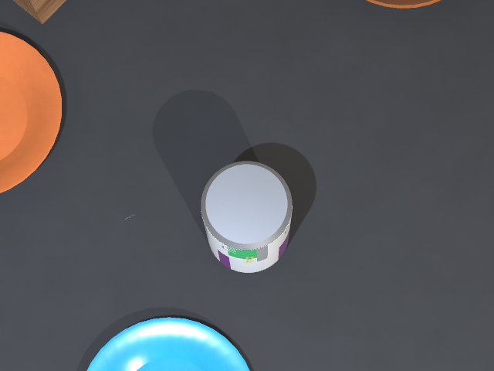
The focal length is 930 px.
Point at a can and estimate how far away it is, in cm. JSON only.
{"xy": [247, 216], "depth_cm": 74.8}
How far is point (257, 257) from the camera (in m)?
0.780
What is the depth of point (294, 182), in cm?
86.9
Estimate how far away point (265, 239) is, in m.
0.743
